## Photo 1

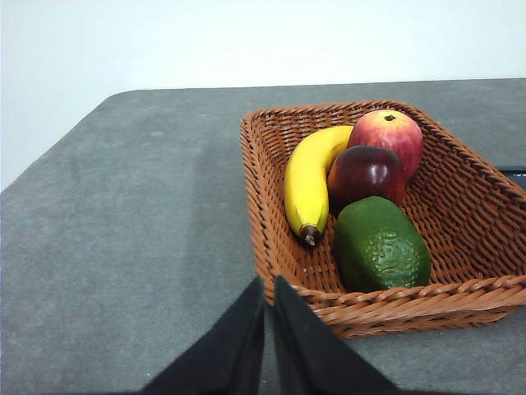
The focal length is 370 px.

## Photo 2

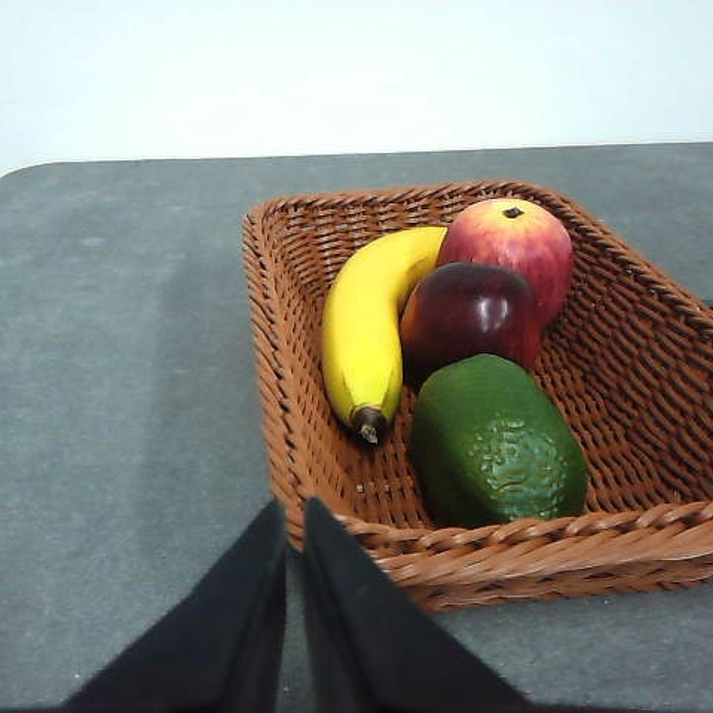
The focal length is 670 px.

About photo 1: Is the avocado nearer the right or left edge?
right
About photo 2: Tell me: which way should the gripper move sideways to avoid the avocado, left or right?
left
